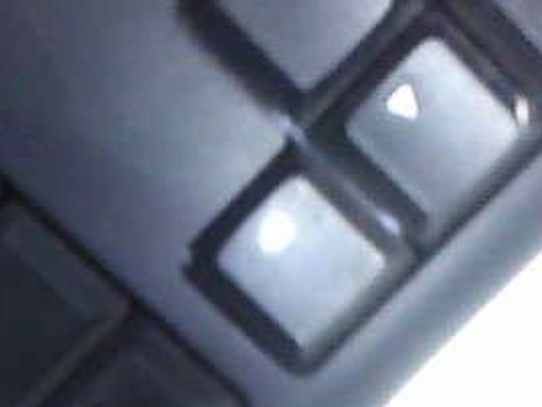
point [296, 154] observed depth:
10.0 cm.
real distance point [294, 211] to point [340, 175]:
0.6 cm.
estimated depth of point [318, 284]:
10.2 cm.
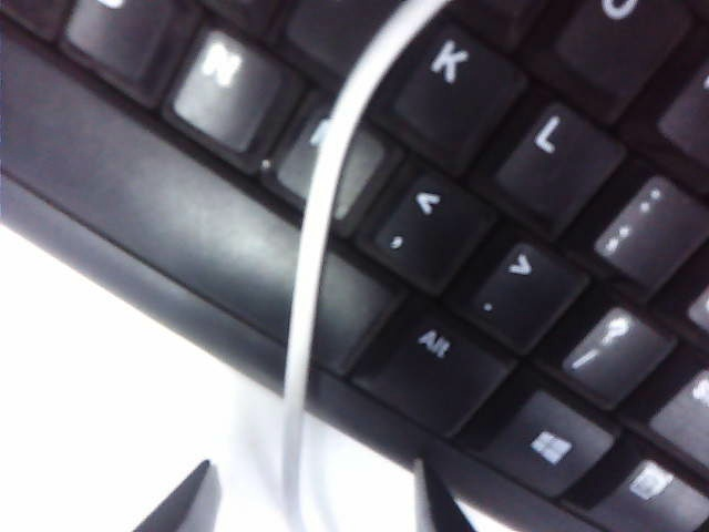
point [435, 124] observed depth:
8.3 cm.
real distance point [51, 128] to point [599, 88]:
9.3 cm.
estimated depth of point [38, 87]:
8.8 cm.
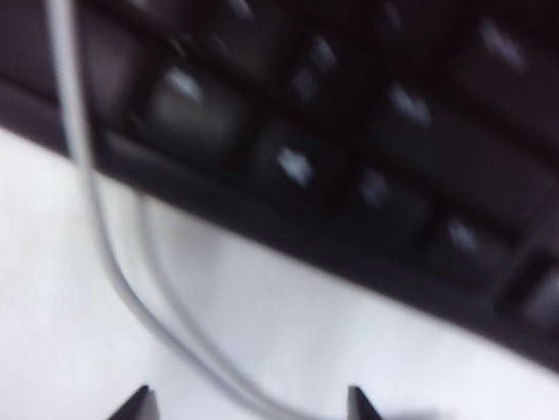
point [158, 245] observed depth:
13.6 cm.
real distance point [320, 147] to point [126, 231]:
6.2 cm.
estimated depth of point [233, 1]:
9.7 cm.
